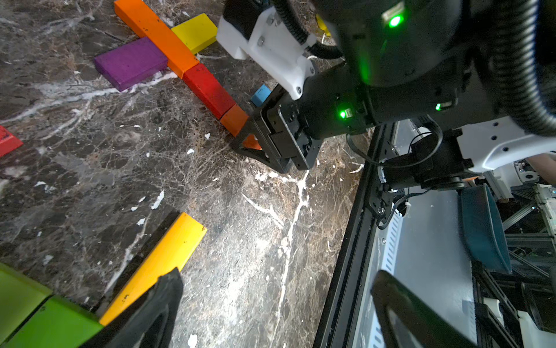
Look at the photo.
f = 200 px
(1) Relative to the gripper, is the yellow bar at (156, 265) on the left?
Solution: yes
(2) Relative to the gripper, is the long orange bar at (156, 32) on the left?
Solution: yes
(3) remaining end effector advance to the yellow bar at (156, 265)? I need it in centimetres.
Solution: 5.1 cm
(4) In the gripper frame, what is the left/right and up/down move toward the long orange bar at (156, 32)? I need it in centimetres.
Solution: left: 13.0 cm; up: 11.7 cm
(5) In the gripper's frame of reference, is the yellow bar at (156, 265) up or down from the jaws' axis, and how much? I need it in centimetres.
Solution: down: 5.5 cm
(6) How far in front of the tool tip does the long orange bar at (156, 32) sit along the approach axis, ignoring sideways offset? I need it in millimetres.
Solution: 196 mm
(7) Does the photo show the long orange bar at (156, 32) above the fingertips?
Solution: yes
